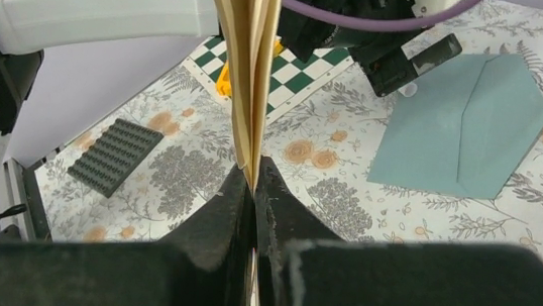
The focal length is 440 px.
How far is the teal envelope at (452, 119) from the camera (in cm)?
47.0
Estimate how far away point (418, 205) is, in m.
0.444
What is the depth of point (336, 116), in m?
0.580
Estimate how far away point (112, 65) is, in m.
0.878
